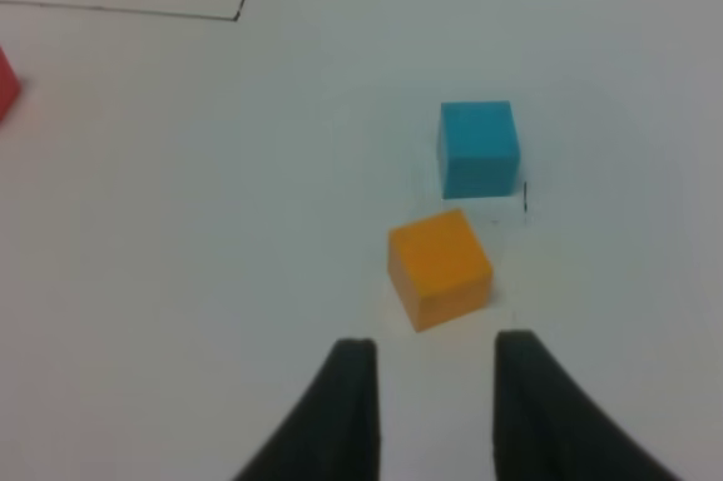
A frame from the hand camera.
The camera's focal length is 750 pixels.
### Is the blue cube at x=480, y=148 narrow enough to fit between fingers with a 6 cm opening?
yes

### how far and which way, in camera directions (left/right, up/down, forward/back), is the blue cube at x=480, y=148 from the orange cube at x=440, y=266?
right by 2.5 cm, up by 6.0 cm, forward by 4.5 cm

